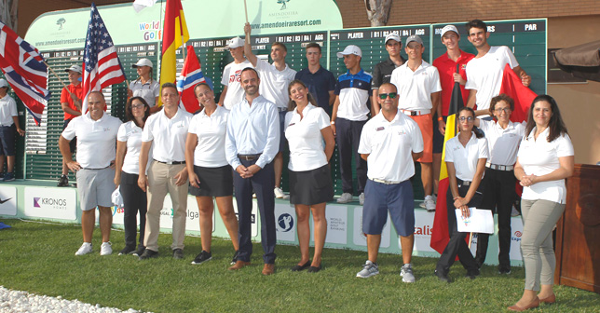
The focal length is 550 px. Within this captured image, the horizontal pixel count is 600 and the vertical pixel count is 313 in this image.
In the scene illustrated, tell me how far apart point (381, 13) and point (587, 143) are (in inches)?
236

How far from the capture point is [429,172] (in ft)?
22.4

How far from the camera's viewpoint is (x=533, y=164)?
471 centimetres

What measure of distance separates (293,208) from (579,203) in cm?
351

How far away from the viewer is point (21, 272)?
6.02 m

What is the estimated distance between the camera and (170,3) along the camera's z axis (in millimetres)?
8641

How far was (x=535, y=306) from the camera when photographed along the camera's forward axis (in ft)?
15.3

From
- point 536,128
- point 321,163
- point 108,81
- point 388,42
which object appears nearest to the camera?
point 536,128

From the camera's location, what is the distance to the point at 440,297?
16.4 feet

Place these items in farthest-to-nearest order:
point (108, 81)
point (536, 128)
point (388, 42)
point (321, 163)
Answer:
point (108, 81), point (388, 42), point (321, 163), point (536, 128)

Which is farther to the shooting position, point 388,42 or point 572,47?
point 388,42

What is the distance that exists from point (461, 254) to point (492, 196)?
681 millimetres

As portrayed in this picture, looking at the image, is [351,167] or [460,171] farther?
[351,167]

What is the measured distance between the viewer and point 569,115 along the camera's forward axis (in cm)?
1231

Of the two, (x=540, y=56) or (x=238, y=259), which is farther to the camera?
(x=540, y=56)

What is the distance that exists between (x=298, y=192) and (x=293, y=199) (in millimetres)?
134

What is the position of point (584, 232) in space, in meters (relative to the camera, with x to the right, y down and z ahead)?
(2.70, 0.72, 5.24)

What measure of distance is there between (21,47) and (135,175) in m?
4.03

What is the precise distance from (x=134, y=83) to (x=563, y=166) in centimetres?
652

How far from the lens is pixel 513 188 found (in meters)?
5.72

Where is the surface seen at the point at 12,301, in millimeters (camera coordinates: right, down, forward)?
(-2603, 1312, 5012)

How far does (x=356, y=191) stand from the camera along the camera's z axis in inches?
315

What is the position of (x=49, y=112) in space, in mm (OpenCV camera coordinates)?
(-4751, -840, 10508)
